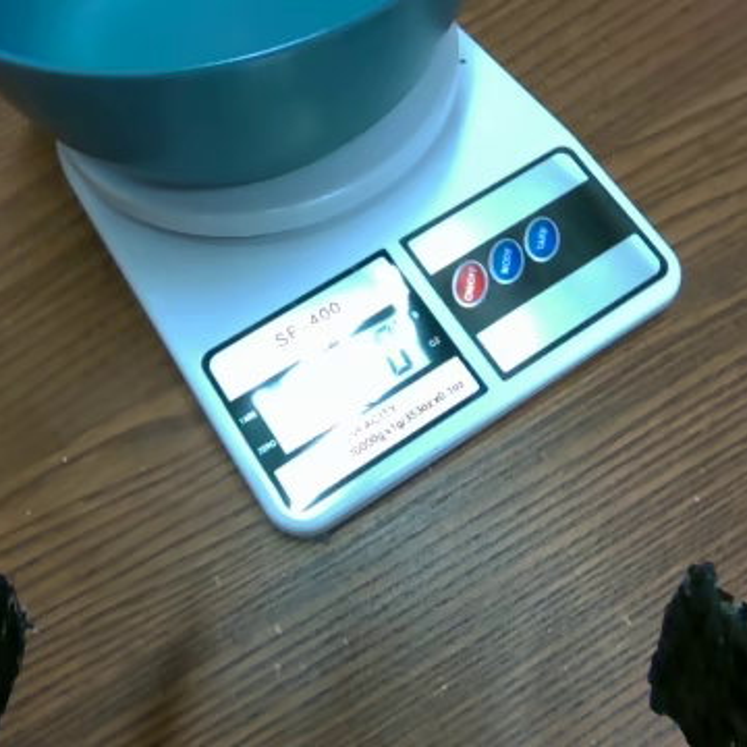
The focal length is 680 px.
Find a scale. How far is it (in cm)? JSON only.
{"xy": [382, 289], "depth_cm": 20.9}
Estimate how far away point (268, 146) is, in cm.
17.7
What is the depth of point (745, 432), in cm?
20.6
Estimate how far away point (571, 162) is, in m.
0.223
